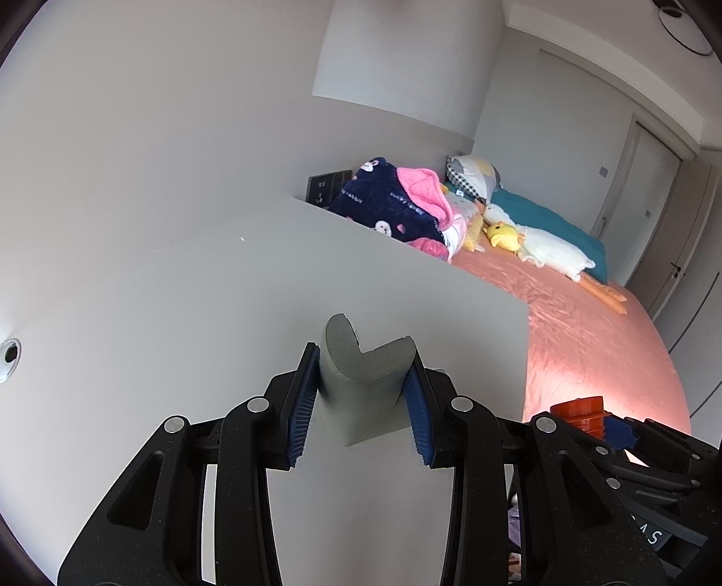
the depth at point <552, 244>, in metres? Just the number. 1.321
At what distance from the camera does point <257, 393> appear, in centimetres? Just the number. 20.9
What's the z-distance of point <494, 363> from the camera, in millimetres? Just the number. 293
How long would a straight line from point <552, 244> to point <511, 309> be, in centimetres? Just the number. 130.0
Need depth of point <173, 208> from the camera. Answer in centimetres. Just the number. 31.9
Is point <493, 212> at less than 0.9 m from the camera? no
